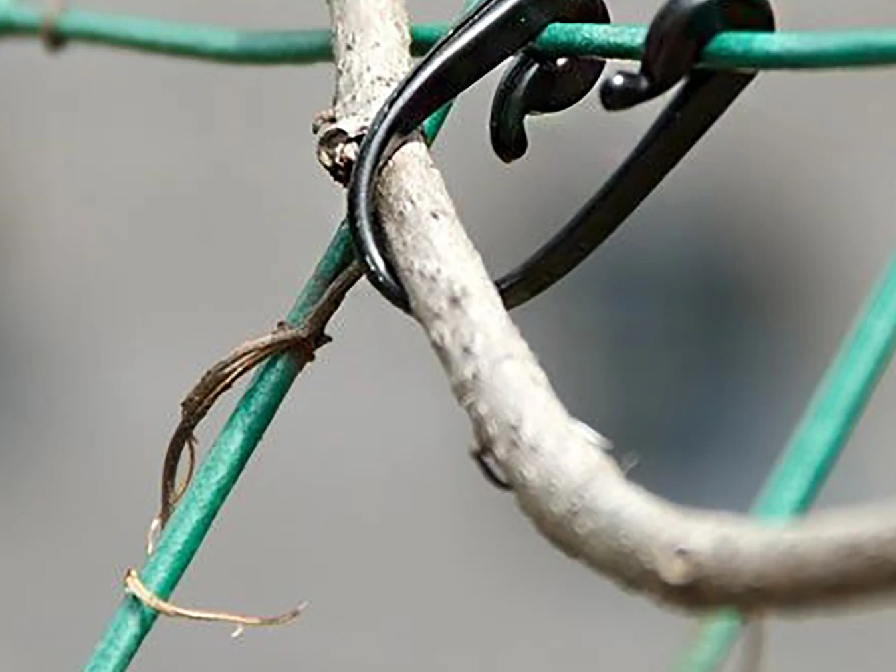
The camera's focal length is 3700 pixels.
The distance between the lens and the black clip curved loop at pixel column 619, row 92 is 28.4 cm.
